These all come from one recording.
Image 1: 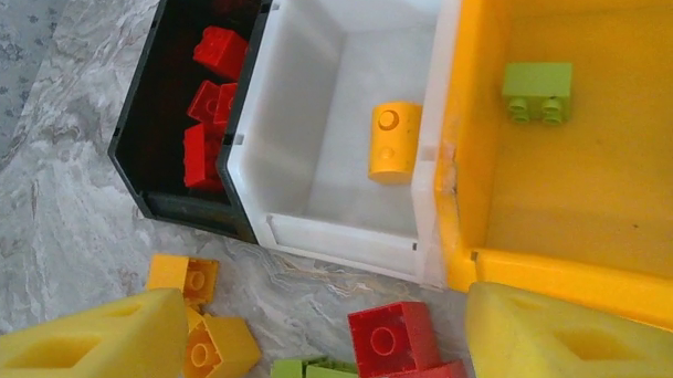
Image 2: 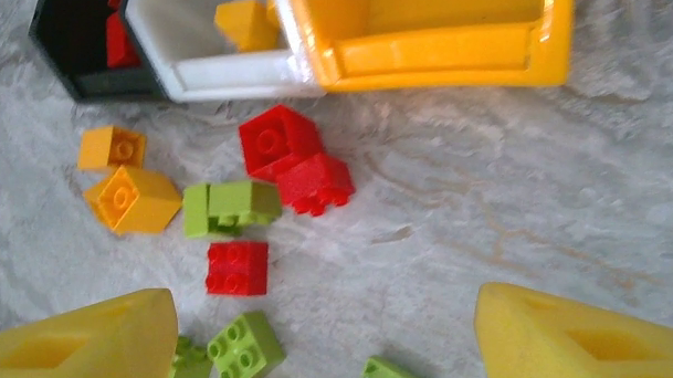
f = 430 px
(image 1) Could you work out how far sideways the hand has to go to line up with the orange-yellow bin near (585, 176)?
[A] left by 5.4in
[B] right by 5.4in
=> B
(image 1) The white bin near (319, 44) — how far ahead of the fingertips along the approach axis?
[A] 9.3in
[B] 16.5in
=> A
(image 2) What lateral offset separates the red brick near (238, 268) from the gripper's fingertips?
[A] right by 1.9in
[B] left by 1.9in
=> B
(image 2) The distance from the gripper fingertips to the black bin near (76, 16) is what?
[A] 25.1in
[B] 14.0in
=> B
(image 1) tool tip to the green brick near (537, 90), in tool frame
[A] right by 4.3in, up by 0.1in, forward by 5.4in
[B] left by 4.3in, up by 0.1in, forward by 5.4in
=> A
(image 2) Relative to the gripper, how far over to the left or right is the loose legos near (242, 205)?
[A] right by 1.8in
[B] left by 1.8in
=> B
